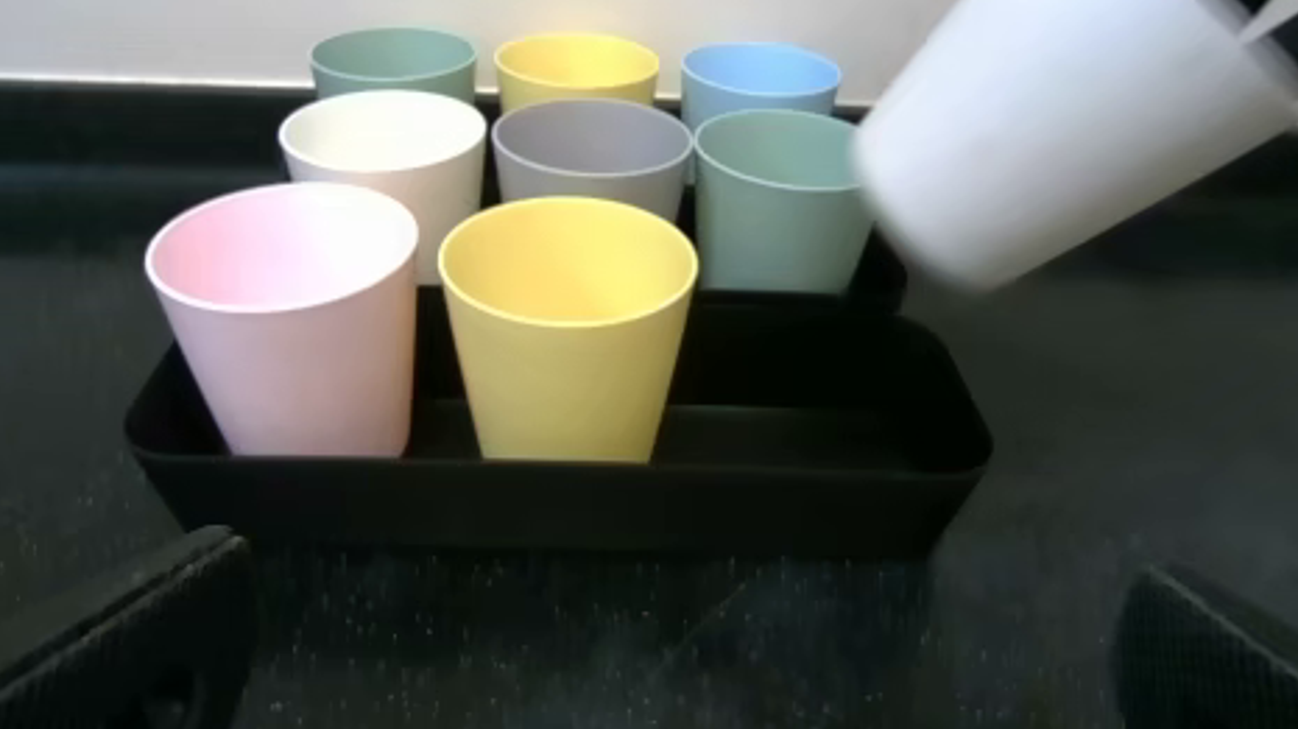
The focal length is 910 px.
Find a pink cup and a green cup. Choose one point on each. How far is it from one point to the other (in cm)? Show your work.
Pink cup: pixel (288, 317), depth ~ 23.9 cm
Green cup: pixel (780, 196), depth ~ 31.8 cm
Offset across the image ~ 14.8 cm
Depth offset = 31.8 - 23.9 = 7.9 cm
Straight-line distance = sqrt(offset across the image**2 + depth offset**2) = sqrt(14.8**2 + 7.9**2) = 16.8 cm
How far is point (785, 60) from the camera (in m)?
0.44
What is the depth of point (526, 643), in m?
0.26
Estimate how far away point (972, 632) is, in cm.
27.0
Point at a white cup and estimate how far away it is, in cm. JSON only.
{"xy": [1073, 71], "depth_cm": 18.2}
